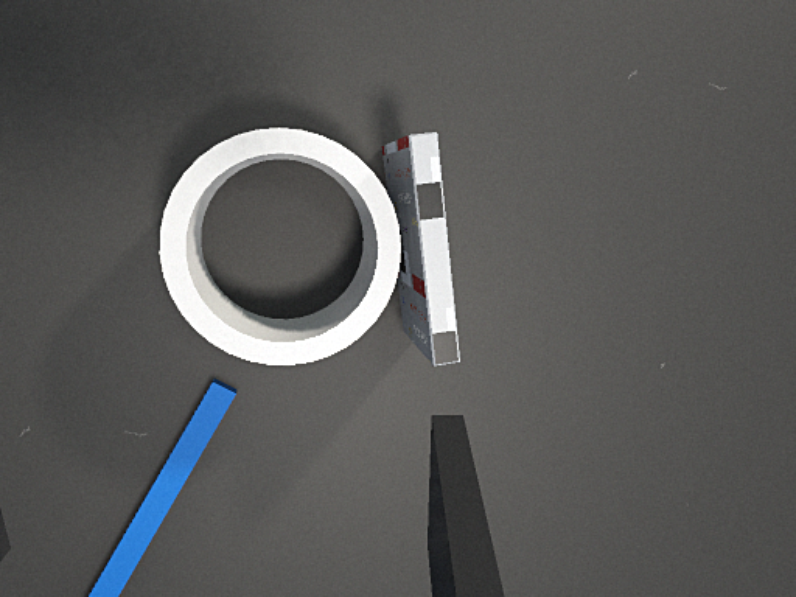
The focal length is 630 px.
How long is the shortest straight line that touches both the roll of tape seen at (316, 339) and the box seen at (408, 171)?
Approximately 0.4 centimeters

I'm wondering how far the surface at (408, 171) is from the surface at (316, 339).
Approximately 7.8 centimeters

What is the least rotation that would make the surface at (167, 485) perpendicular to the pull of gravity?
Approximately 1°

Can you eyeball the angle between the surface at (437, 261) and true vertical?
Approximately 90°

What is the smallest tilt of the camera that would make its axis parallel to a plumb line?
Approximately 14°

